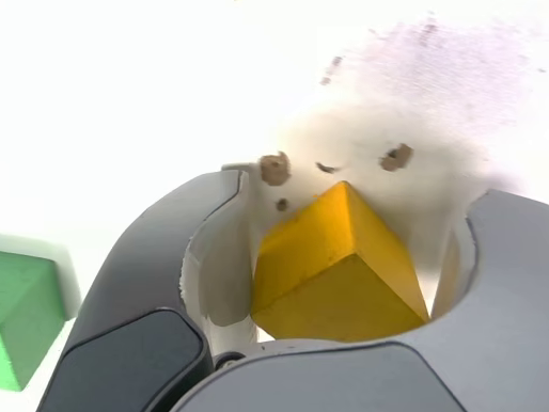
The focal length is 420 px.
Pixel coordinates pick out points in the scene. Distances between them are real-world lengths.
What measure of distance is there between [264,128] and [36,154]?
0.083 metres

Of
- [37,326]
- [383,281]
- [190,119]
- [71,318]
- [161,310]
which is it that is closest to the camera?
[161,310]

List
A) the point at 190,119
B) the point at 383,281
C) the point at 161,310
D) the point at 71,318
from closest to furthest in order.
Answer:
the point at 161,310, the point at 383,281, the point at 190,119, the point at 71,318

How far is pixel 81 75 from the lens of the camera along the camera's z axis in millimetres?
129

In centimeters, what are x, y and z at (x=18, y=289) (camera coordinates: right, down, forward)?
(-10.0, 3.3, 15.5)

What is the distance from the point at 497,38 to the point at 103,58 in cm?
11.3

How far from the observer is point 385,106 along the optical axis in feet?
0.419

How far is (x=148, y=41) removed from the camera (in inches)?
4.82

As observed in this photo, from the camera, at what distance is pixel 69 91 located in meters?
0.132

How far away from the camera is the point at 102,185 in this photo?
149 mm

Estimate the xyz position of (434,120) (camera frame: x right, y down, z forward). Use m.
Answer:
(0.048, -0.026, 0.129)

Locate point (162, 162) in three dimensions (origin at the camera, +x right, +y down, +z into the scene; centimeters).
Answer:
(-3.9, -1.5, 14.3)

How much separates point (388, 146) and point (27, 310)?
0.147 meters

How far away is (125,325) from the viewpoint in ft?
0.231

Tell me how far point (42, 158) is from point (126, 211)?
0.035 m

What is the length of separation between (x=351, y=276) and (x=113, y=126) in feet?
0.298

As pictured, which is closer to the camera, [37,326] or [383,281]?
[383,281]

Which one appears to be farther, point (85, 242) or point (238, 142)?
point (85, 242)

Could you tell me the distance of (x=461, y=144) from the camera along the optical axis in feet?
0.434

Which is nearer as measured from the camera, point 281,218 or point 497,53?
point 497,53

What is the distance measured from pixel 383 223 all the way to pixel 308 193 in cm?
2.8

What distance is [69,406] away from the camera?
0.059 meters

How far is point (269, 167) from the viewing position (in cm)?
14.1
